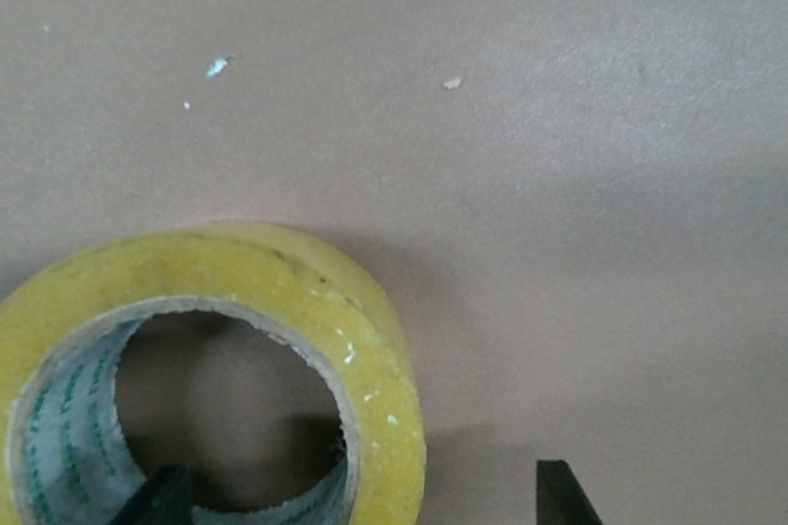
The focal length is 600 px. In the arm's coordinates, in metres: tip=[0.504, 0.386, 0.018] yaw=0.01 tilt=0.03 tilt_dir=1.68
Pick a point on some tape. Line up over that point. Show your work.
Tape: pixel (39, 465)
Where the gripper would land: (364, 473)
Gap right in the picture ≈ -0.073 m
Gap up in the picture ≈ 0.015 m
Picture right, in the arm's axes = (cos(yaw), sin(yaw)) = (cos(0.01), sin(0.01)) = (1.000, 0.010)
Picture up, in the arm's axes = (-sin(yaw), cos(yaw)) = (-0.010, 1.000)
Move = gap right × picture right + gap up × picture up = -0.073 × (1.000, 0.010) + 0.015 × (-0.010, 1.000) = (-0.073, 0.014) m
Goal = tip + move = (0.504, 0.386) + (-0.073, 0.014) = (0.431, 0.400) m
Distance to move = √((-0.073)² + 0.014²) = 0.074 m
Lined up to begin with (within 0.02 m)? 0.074 ≥ 0.02, so no
